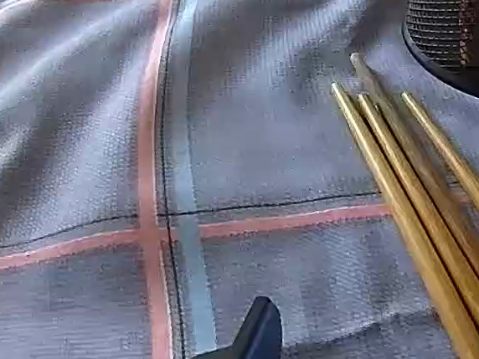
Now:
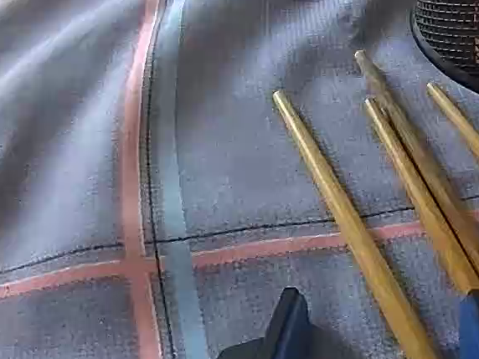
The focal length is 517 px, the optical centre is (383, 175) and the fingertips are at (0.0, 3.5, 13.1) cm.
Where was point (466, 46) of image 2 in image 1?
[451, 48]
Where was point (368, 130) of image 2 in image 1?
[362, 123]
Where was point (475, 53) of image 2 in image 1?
[460, 55]
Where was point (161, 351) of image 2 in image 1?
[169, 311]
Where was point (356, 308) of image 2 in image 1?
[349, 275]
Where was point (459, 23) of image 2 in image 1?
[445, 28]
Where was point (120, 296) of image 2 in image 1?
[133, 261]
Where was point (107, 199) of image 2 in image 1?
[124, 177]
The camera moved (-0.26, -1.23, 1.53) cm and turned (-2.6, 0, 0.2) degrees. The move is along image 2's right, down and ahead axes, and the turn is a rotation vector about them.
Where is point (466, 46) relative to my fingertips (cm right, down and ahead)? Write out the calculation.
Same point in image 1: (451, 48)
Lens distortion: small
With the camera's turn undone = (451, 48) rotated by (2.6, 0, -0.2) degrees = (451, 23)
Disparity in y = 23 - 46 = -23 px
Pixels from centre = 23 - 175 = -152 px
Depth = (focal length * move down - pixels from centre * move ahead) / disparity = (517 * (-1.23) - (-152) * 1.53) / (-23) = (-635.91 - (-232.56)) / (-23) = -403.35 / (-23) = 17.5 cm
Right of the camera: about 2.9 cm
Down from the camera: about -4.5 cm
Offset = (right, down, depth) - fingertips = (2.9, -4.5, 17.5) - (0.0, 3.5, 13.1) = (2.9, -8.0, 4.4) cm
Would closing now pinch that exact spot? no
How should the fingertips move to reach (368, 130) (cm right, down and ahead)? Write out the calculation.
Same point in image 1: (362, 123)
Lens distortion: small
With the camera's turn undone = (362, 123) rotated by (2.6, 0, -0.2) degrees = (362, 99)
Disparity in y = 99 - 130 = -31 px
Pixels from centre = 99 - 175 = -76 px
Depth = (focal length * move down - pixels from centre * move ahead) / disparity = (517 * (-1.23) - (-76) * 1.53) / (-31) = (-635.91 - (-116.28)) / (-31) = -519.63 / (-31) = 16.8 cm
Right of the camera = (x - centre x) * depth / focal length = (368 - 383) * 16.8 / 517 = -0.5 cm
Down from the camera = (y - centre y) * depth / focal length = (130 - 175) * 16.8 / 517 = -1.5 cm
Offset = (right, down, depth) - fingertips = (-0.5, -1.5, 16.8) - (0.0, 3.5, 13.1) = (-0.5, -5.0, 3.7) cm
Would closing now pinch that exact spot? no
